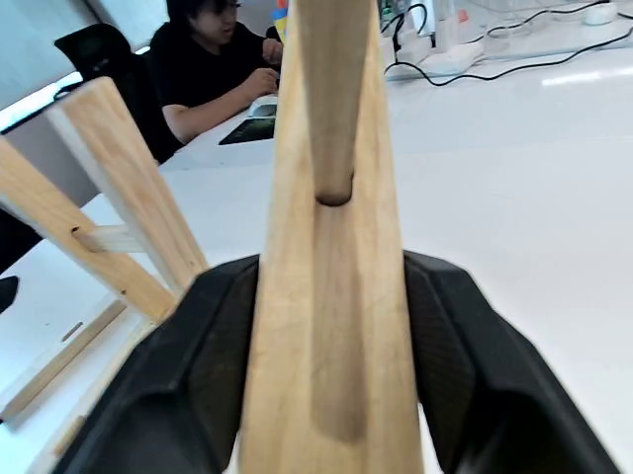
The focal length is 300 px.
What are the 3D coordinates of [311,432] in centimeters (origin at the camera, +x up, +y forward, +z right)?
(-4.1, 6.9, -0.2)

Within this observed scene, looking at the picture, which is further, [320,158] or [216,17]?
[216,17]

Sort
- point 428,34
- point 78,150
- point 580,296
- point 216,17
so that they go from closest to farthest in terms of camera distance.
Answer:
point 78,150 < point 580,296 < point 428,34 < point 216,17

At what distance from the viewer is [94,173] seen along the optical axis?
186 mm

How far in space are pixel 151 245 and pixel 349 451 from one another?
0.211 meters

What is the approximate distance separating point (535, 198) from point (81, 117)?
381 mm

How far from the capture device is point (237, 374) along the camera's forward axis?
0.231 ft

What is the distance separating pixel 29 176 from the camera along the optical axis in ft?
0.863

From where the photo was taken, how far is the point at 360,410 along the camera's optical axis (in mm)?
70

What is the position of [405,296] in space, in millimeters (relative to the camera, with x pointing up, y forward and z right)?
(-12, 81, 23)

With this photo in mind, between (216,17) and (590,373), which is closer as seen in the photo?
(590,373)

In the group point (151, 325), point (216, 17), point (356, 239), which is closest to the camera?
point (356, 239)

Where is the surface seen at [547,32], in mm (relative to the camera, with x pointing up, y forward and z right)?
(430, 577, 444)

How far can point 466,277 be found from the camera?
0.070 meters

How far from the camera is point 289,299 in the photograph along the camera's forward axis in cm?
8.0

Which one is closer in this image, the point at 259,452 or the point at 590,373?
the point at 259,452

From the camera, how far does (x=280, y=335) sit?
77 mm

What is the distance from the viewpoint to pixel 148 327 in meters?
0.349

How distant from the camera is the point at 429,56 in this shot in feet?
2.100

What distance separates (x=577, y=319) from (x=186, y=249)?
0.302m

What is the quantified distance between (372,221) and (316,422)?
5.5 cm

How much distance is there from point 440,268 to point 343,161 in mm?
37

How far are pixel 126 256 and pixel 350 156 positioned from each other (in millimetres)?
327
